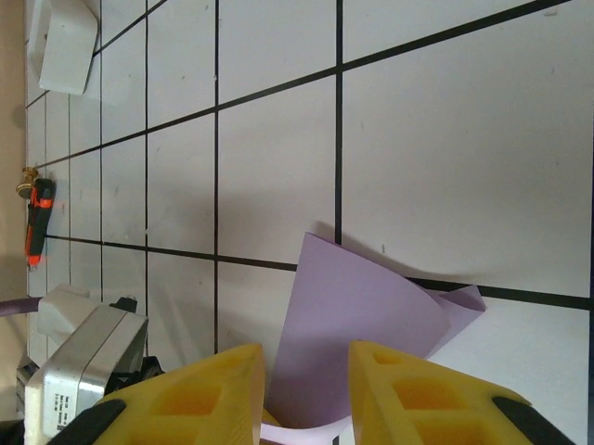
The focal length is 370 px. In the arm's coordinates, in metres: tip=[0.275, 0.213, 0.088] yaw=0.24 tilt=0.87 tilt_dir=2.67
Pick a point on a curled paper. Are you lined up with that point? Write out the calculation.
Curled paper: pixel (357, 306)
Where the gripper would land, going straight down: (429, 316)
Gap right in the image ≈ -0.034 m
Gap up in the image ≈ 0.001 m
Image right, in the arm's axes = (cos(yaw), sin(yaw)) = (cos(0.24), sin(0.24)) = (0.971, 0.238)
Image up, in the arm's axes = (-sin(yaw), cos(yaw)) = (-0.238, 0.971)
Move = gap right · image right + gap up · image up = -0.034 · (0.971, 0.238) + 0.001 · (-0.238, 0.971) = (-0.033, -0.007) m
New position = tip + move = (0.275, 0.213) + (-0.033, -0.007) = (0.242, 0.206) m
Distance to move = √((-0.033)² + (-0.007)²) = 0.034 m
Lined up (within 0.02 m)? 0.034 ≥ 0.02, so no
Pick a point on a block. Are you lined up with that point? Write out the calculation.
Block: pixel (65, 37)
Where the gripper would land, going straight down: (429, 316)
Gap right in the image ≈ -0.339 m
Gap up in the image ≈ 0.242 m
Image right, in the arm's axes = (cos(yaw), sin(yaw)) = (cos(0.24), sin(0.24)) = (0.971, 0.238)
Image up, in the arm's axes = (-sin(yaw), cos(yaw)) = (-0.238, 0.971)
Move = gap right · image right + gap up · image up = -0.339 · (0.971, 0.238) + 0.242 · (-0.238, 0.971) = (-0.387, 0.154) m
New position = tip + move = (0.275, 0.213) + (-0.387, 0.154) = (-0.112, 0.367) m
Distance to move = √((-0.387)² + 0.154²) = 0.417 m
Lined up (within 0.02 m)? 0.417 ≥ 0.02, so no
